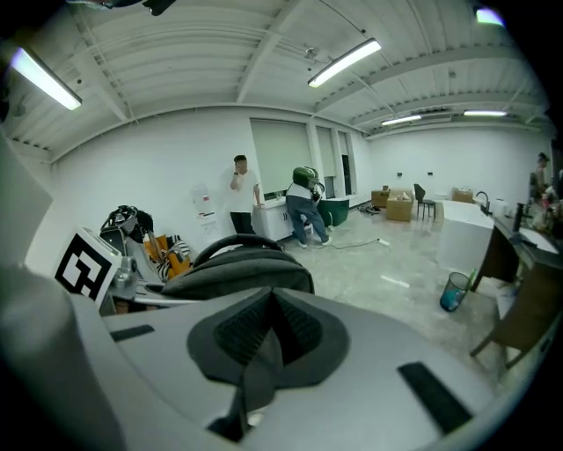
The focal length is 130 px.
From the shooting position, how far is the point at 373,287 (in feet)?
3.36

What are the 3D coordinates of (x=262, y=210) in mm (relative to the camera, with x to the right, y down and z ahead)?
(-216, -241, 2045)

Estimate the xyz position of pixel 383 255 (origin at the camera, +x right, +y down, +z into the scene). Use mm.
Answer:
(1368, 365, 1420)

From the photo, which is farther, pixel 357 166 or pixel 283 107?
pixel 357 166

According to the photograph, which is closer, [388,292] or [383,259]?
[388,292]

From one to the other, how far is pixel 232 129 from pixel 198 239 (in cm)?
189.2

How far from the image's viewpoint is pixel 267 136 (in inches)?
92.08

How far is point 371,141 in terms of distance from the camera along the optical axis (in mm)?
3665

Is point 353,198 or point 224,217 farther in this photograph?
point 353,198

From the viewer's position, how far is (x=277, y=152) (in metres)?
2.49

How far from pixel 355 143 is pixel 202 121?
14.020 ft

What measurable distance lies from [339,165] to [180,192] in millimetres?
3743

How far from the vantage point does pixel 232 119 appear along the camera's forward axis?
1.85 m

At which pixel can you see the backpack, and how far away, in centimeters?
(238, 272), 16.4 centimeters

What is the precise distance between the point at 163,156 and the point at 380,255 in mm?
3311

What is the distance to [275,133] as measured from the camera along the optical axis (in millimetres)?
2401

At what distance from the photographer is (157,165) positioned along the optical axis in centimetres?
145.9

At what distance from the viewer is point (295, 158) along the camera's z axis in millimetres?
2706
